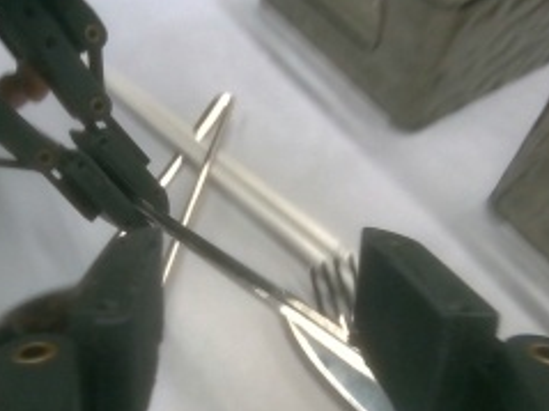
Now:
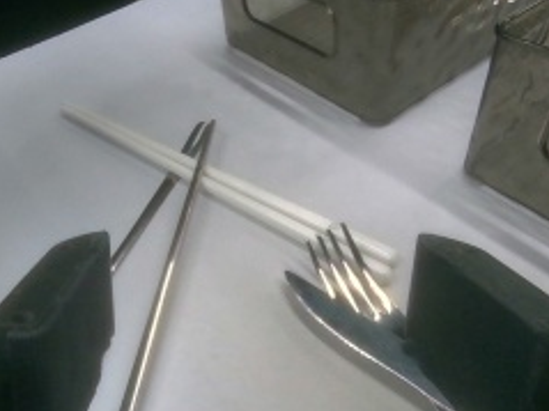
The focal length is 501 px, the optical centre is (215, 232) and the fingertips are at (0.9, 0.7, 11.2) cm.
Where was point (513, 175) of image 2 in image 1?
[539, 218]
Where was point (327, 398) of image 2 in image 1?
out of view
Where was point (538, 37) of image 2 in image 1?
out of view
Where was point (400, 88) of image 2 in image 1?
[440, 96]
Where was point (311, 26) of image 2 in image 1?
[355, 4]
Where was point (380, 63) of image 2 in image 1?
[422, 71]
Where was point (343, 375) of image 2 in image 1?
out of view
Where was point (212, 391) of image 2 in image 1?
[192, 408]
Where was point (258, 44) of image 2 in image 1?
[294, 8]
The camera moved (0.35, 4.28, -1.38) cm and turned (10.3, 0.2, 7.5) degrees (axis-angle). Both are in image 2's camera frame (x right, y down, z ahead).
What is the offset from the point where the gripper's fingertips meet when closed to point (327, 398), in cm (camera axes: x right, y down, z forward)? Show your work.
Same point in image 1: out of view, so can't triangulate
Depth by eye ≈ 18.8 cm
Right of the camera = (x - centre x) * depth / focal length = (327 - 215) * 18.8 / 501 = 4.2 cm
Down from the camera = (y - centre y) * depth / focal length = (398 - 232) * 18.8 / 501 = 6.2 cm
From the fingertips = (right, down, depth) - fingertips = (4.2, 6.2, 18.8) - (0.9, 0.7, 11.2) = (3.3, 5.5, 7.6) cm
Is that point where the fingertips would close? no
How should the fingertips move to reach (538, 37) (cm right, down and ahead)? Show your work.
Same point in image 1: out of view, so can't triangulate
Depth by eye ≈ 22.0 cm
Right of the camera ≈ 14.4 cm
Down from the camera ≈ -8.7 cm
From the fingertips = (right, down, depth) - fingertips = (14.4, -8.7, 22.0) - (0.9, 0.7, 11.2) = (13.5, -9.4, 10.8) cm
Is that point where the fingertips would close? no
